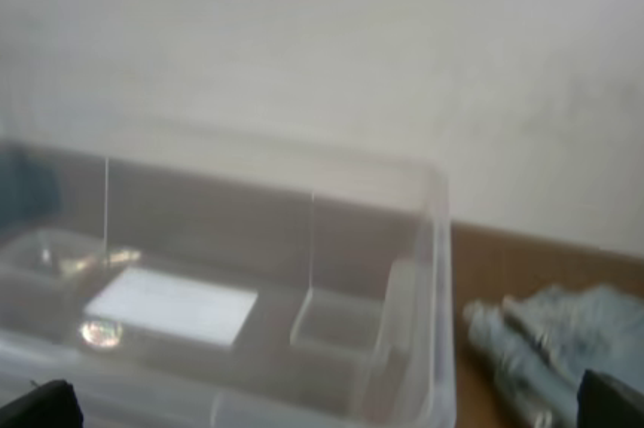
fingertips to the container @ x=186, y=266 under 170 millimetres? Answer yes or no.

no

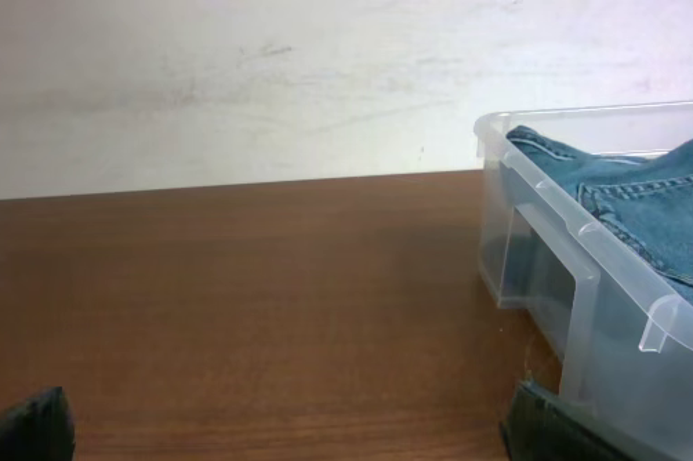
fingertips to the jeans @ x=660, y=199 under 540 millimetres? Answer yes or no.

yes

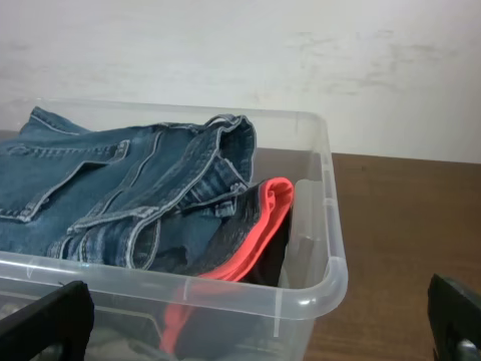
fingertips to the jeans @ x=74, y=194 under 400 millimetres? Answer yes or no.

yes

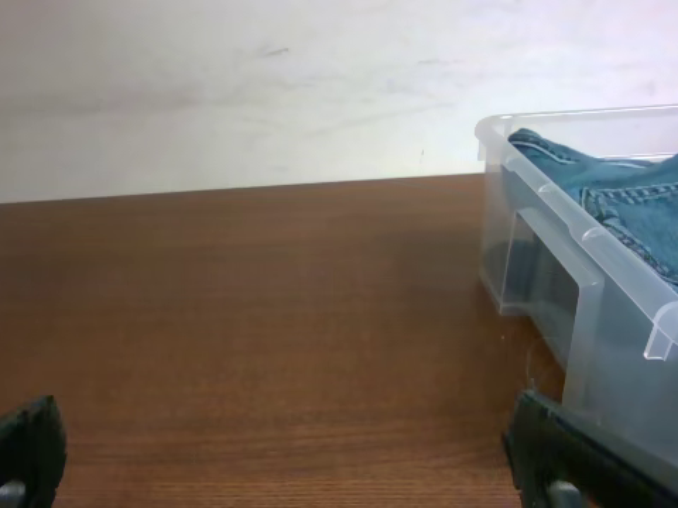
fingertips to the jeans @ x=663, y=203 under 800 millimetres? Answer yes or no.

yes

